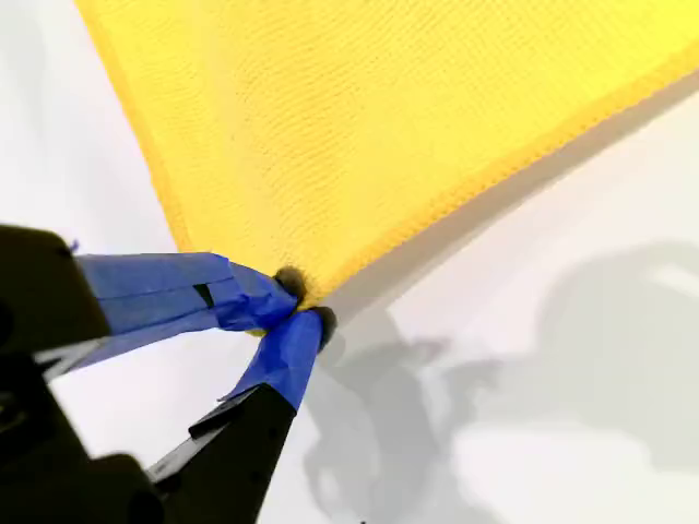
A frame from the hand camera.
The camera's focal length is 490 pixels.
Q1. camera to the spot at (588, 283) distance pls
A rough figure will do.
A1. 6 in

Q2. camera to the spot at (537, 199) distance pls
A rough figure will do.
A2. 6 in

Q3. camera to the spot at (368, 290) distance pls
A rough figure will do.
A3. 7 in

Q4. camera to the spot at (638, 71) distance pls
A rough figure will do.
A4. 5 in

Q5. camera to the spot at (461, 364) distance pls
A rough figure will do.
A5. 6 in

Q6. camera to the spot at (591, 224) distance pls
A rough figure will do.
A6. 6 in

